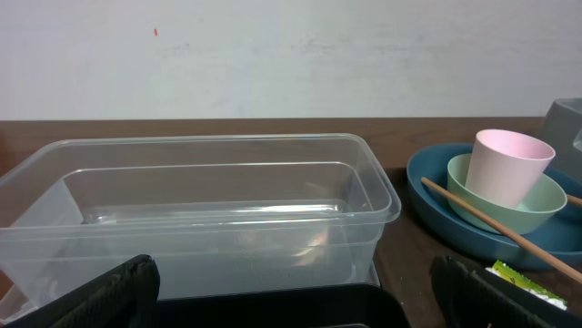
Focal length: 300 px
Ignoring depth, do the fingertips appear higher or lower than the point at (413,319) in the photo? higher
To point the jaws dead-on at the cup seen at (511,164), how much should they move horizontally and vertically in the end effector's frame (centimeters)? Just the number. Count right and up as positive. (22.9, -6.2)
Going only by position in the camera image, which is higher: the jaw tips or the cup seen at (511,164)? the cup seen at (511,164)
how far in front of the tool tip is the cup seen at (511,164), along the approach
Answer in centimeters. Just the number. 20.5
